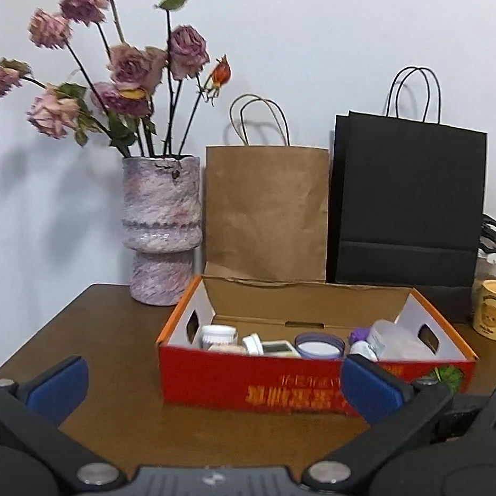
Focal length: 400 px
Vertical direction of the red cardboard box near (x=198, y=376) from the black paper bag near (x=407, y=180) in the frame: down
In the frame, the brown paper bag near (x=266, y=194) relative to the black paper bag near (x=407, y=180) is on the left.
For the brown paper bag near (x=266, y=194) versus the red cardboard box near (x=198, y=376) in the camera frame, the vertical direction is up.
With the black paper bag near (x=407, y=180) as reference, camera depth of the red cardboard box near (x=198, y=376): closer.
